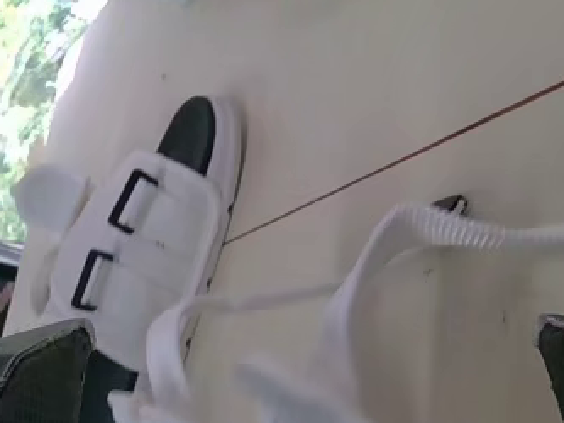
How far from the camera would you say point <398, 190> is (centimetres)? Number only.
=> 24.3
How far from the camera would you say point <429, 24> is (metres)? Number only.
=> 0.262
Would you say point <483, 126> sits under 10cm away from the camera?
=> No.
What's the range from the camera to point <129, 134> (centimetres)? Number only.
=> 55.1
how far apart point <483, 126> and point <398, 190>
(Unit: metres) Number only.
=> 0.039
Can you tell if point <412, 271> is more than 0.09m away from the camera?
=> Yes.
